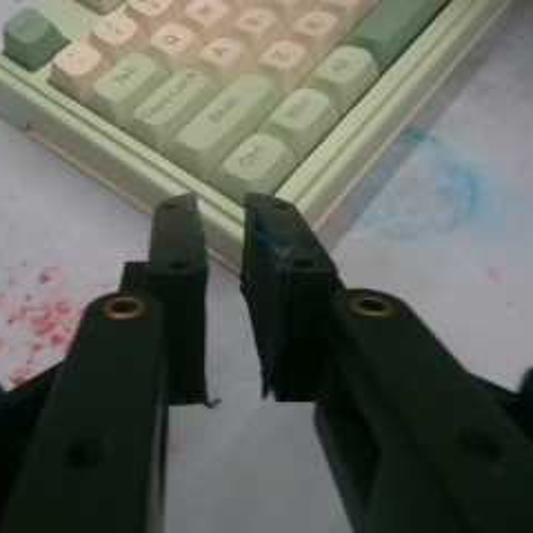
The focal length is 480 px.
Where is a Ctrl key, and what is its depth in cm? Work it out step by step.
Location: (258, 165)
Opposite edges: (230, 196), (283, 142)
Apparent span = sqrt((283 - 230)^2 + (196 - 142)^2) = 76 px
True span: about 2.3 cm
Distance = focal length * true span / apparent span = 480 * 2.3 / 76 = 14.5 cm
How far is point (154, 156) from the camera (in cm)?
15.4
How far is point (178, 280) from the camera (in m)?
0.083
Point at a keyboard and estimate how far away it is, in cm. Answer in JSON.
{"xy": [216, 98], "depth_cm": 15.6}
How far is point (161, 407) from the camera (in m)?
0.065
